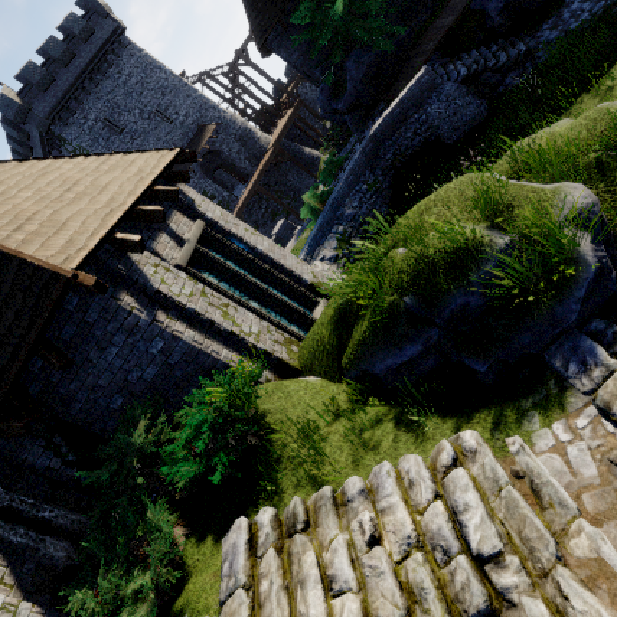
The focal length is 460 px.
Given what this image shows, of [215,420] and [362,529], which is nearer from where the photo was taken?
[362,529]

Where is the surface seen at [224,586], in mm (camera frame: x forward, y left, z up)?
(5168, 944, -3079)

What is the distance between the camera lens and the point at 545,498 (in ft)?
14.8

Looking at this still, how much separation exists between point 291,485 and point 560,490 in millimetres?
3213

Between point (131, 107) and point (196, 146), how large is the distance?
5483mm

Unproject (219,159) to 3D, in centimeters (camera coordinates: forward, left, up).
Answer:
(3846, 751, 1259)

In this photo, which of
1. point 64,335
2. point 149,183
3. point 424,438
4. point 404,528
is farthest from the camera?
point 149,183

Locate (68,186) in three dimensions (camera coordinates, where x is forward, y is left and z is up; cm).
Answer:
(938, 497, 252)

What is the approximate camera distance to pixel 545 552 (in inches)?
161

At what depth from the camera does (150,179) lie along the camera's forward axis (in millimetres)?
9942

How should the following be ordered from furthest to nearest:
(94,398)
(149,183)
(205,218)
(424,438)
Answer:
(205,218) > (149,183) > (94,398) > (424,438)

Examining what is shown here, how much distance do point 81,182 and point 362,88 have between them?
1579 centimetres

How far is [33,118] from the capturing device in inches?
1235

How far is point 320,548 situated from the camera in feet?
16.7

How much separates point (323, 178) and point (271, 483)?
20.5 meters

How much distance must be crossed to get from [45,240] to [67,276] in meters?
1.41

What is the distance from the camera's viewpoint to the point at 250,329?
8.82m

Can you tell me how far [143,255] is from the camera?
8315mm

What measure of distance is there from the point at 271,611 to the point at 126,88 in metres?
38.6

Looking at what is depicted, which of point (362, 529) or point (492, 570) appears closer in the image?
point (492, 570)

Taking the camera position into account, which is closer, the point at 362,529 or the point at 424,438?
the point at 362,529

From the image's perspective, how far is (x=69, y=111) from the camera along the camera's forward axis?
3270 centimetres

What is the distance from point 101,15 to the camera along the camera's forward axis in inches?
1335
